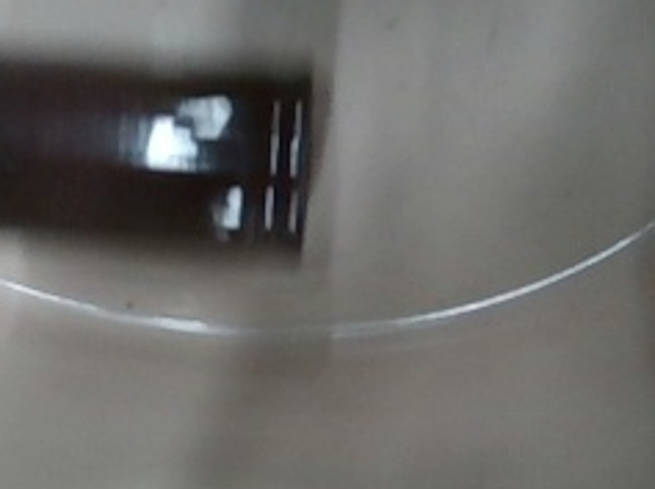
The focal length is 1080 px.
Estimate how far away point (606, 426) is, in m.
0.16
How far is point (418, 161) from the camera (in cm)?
18.6
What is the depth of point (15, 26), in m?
0.18
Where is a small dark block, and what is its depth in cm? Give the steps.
Pixel: (131, 153)
Opposite edges: (123, 246), (133, 67)
Size in the image = √((133 − 123)² + (246 − 67)²) = 179 px
Actual size ≈ 3.1 cm
Depth = focal length × actual size / size in the image = 1080 × 3.1 / 179 = 18.7 cm
